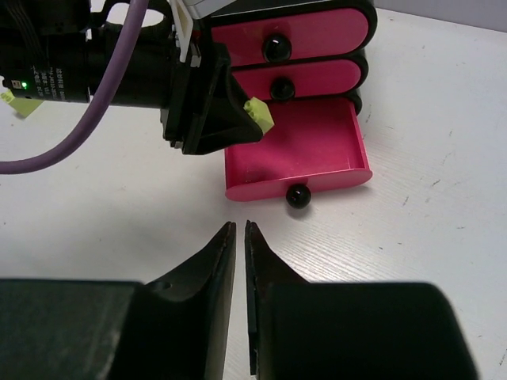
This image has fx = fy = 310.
The round knob located at (277, 49), left of the hand or right of it?
Answer:
Right.
Is the pink bottom drawer located at (312, 148) leftward or rightward of the gripper?
Answer:
Right.
how much left or right till im lined up with the yellow-green lego located at (256, 107)
Use cm.
Answer:
Right by 0.8 centimeters.
What is the projected distance from the fingertips to the pink bottom drawer located at (312, 148) along the approach direction, in cm?
Answer:
Approximately 23.3 centimeters.
